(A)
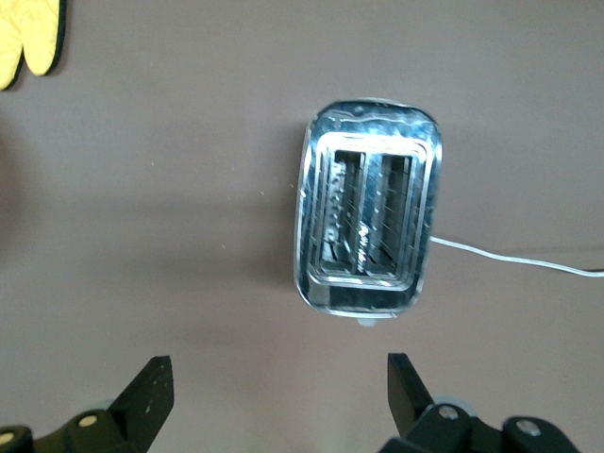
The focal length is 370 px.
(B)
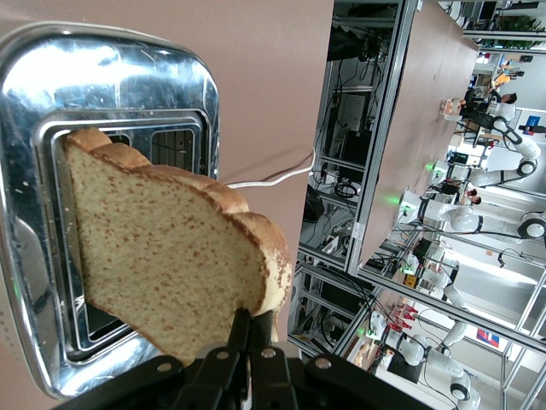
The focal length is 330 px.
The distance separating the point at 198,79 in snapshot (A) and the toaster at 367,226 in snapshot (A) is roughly 0.358 m.
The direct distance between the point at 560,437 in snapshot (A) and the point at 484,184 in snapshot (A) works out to 0.555 m.
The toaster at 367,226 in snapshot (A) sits 0.413 m from the camera.
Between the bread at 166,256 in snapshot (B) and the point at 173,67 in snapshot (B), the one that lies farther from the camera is the point at 173,67 in snapshot (B).
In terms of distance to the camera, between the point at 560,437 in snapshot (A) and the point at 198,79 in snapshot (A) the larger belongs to the point at 198,79 in snapshot (A).
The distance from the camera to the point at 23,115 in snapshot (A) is 0.573 m.
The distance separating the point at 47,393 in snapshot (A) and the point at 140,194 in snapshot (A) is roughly 0.416 m.
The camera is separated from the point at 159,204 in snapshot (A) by 0.594 m.
